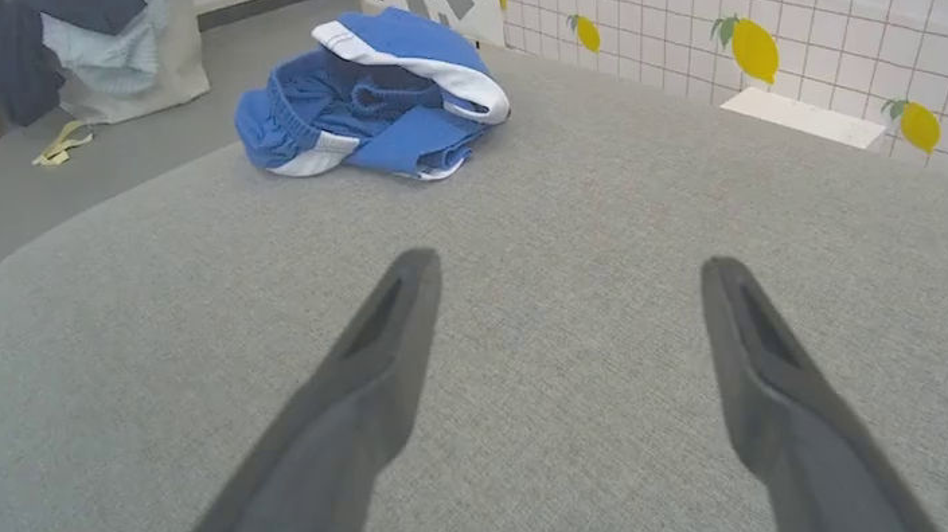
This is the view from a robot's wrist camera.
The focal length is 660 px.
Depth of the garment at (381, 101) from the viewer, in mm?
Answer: About 486 millimetres from the camera.
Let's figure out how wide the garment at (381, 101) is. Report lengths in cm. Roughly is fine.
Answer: About 16 centimetres.
